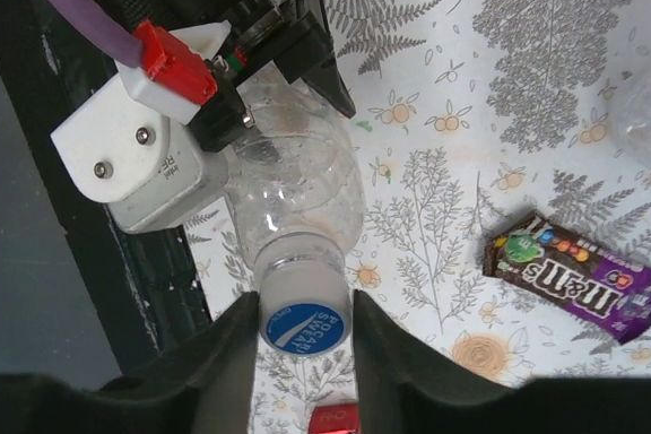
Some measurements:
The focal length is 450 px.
If the purple candy pack were shoved to the left across the picture, would it head toward the edge or the middle?
The middle.
After spinning the image a half circle, would the purple candy pack lie right or left of centre?
Left.
If the camera's view of one object were obstructed by the other after lining them up, which would be getting obstructed, the bottle at (293, 190) or the purple candy pack?
The purple candy pack.
If this photo were converted to a disparity image with closer points shown lighter, which would be darker, the purple candy pack or the bottle at (293, 190)?
The purple candy pack.
